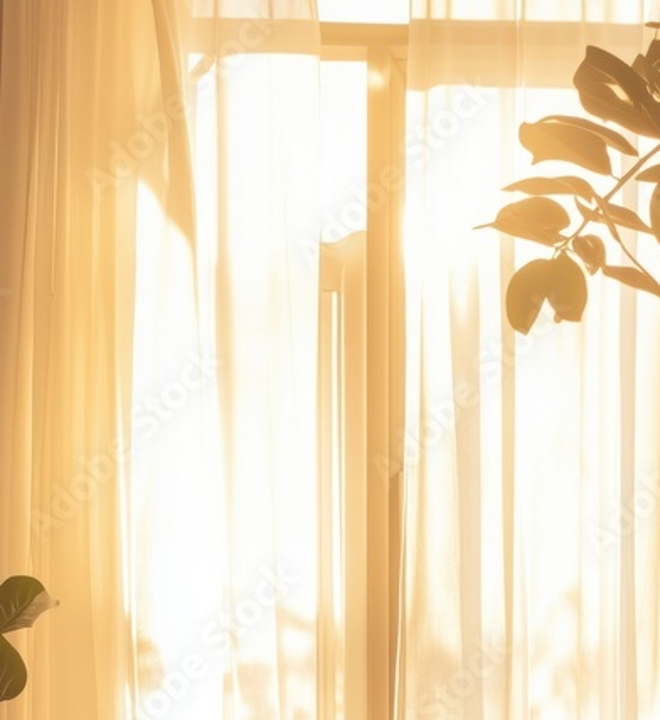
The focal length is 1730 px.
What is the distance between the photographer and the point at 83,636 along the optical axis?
364 cm

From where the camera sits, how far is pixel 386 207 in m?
3.92

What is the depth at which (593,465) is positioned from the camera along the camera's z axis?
366 centimetres

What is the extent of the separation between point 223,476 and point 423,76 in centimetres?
96

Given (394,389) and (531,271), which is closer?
(531,271)

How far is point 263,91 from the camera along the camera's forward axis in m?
3.76

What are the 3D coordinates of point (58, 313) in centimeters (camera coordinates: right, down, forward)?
(-57, -10, 370)

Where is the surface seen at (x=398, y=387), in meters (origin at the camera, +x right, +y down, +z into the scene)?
(0.15, 0.06, 3.85)

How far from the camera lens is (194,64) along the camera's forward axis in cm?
379

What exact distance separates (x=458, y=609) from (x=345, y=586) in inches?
10.3

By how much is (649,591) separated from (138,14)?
1652mm

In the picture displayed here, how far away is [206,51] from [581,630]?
4.82 ft

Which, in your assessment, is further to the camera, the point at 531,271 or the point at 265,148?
the point at 265,148

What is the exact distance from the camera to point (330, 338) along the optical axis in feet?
12.8

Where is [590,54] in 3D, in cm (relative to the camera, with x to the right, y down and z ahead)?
(13, -15, 87)

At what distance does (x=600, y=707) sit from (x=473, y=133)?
1255mm

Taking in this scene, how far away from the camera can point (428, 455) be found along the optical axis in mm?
3668

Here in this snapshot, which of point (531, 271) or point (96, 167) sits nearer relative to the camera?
point (531, 271)

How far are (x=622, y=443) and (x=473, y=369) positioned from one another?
0.35m

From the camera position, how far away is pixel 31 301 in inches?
145

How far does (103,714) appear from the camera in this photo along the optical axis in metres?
3.59
